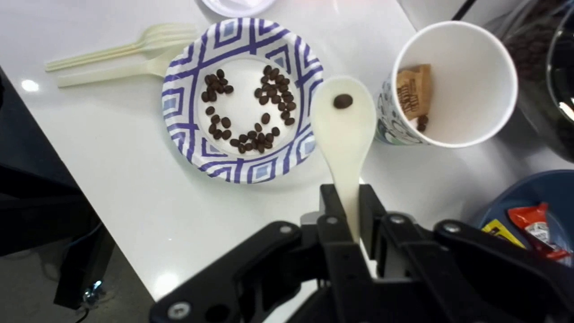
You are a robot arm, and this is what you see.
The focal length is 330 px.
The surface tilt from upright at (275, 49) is 27°.
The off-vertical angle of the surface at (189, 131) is 27°.
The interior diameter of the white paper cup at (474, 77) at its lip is 3.1 in.
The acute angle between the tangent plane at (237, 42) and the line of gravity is 27°.
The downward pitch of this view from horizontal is 87°.
